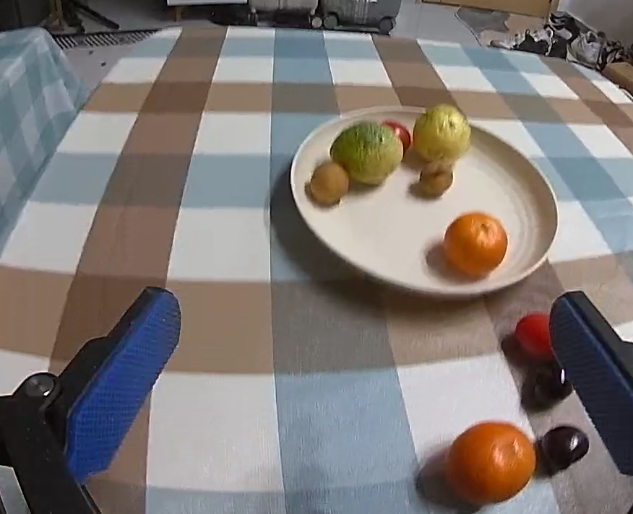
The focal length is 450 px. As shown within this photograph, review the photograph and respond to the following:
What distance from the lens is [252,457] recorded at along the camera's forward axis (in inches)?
8.03

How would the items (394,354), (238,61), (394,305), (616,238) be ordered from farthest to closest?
1. (238,61)
2. (616,238)
3. (394,305)
4. (394,354)

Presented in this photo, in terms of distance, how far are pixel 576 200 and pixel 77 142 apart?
0.452 meters

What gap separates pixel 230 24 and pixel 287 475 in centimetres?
182.2

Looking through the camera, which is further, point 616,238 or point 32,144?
point 32,144

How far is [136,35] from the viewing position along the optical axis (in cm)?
156.7

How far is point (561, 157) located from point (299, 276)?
0.957 feet

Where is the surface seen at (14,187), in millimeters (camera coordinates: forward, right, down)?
(666, -551, -92)

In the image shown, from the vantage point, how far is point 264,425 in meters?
0.216

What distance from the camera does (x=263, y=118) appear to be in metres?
0.396

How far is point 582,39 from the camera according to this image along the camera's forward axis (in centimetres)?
169.8

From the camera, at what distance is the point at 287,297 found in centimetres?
27.0

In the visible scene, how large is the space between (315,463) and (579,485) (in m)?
0.140

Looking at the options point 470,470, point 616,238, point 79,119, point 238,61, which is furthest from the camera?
point 238,61

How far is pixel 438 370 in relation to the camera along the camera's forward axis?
0.240m

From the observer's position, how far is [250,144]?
368mm

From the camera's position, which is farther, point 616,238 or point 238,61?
point 238,61

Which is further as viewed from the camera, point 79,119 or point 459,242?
point 79,119

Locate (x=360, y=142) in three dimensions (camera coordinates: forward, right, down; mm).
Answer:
(305, 31, -80)

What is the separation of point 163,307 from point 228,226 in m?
0.200

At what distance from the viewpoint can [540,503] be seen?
18.4 cm

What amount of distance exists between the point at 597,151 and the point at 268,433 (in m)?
0.422

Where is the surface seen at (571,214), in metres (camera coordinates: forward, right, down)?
(0.331, 0.214, -0.028)
